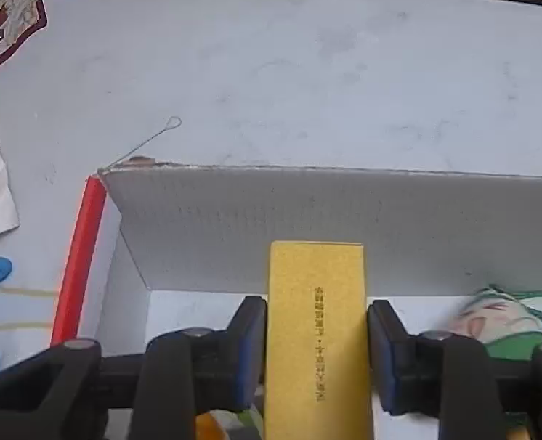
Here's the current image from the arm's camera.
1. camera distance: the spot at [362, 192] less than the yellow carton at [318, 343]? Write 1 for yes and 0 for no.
0
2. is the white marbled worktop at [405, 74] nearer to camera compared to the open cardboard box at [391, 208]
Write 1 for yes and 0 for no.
0
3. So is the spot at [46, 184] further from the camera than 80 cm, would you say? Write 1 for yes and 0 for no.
0
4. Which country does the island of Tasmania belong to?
Tasmania belongs to Australia.
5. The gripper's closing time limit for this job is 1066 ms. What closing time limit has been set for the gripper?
1066 ms
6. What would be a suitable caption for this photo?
A robotic gripper handles a small printed package inside an open box on a pale surface.
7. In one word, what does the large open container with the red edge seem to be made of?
Cardboard
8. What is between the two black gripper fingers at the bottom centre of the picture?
It is a yellow box with a line of dark printed characters on it.
